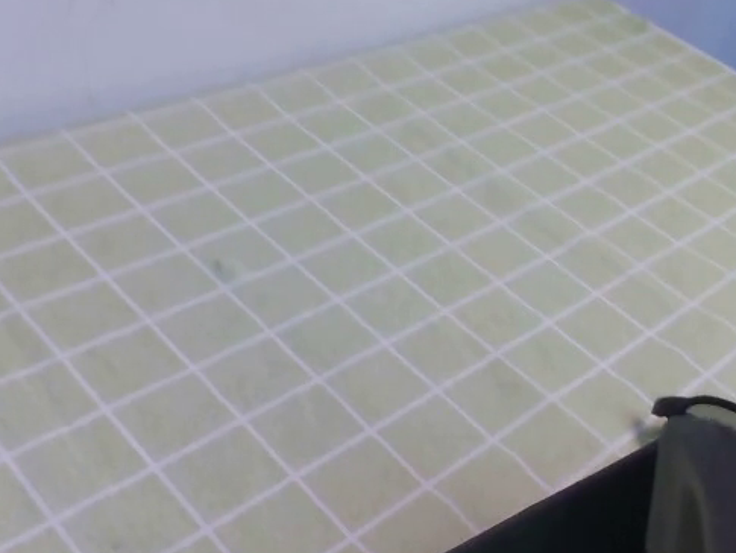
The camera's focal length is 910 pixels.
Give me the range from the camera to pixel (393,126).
About 65.8 cm.
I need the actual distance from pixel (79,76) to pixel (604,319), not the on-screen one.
About 36.1 cm.
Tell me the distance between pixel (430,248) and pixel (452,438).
About 14.6 cm.
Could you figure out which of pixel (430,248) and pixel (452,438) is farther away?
Pixel (430,248).
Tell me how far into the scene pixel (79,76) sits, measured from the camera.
About 59.2 cm.
